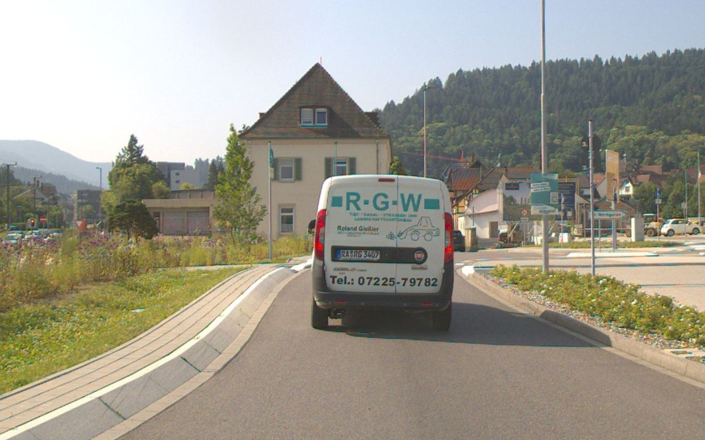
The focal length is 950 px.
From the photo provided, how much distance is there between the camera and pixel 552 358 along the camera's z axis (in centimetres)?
939

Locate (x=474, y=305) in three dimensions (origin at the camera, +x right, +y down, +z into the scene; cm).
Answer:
(190, 126, 1464)

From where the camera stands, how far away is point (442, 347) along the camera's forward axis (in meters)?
10.1

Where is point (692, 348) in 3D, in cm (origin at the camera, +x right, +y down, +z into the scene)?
(342, 123, 935)

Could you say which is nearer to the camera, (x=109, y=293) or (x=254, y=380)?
(x=254, y=380)

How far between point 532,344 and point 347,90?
6705cm

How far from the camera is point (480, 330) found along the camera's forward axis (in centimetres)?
1154

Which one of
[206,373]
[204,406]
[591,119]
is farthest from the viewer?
[591,119]

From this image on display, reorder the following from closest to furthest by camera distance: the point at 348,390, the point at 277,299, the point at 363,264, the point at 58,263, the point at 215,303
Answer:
the point at 348,390 → the point at 363,264 → the point at 215,303 → the point at 277,299 → the point at 58,263

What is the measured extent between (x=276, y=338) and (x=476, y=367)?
106 inches

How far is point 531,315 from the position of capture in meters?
13.3

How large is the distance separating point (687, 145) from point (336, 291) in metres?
16.5

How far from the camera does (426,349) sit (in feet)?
32.4

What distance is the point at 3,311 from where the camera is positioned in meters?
12.2

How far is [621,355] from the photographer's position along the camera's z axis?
9692mm

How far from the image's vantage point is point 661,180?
58849mm

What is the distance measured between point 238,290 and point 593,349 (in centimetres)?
633

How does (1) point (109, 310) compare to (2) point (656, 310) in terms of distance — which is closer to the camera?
(2) point (656, 310)

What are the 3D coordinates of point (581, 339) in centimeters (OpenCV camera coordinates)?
(267, 132, 1094)

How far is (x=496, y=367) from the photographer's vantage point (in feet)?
29.2

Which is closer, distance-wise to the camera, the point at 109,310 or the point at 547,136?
the point at 109,310

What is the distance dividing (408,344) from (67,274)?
781 cm

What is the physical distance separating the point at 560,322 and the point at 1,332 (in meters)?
6.92
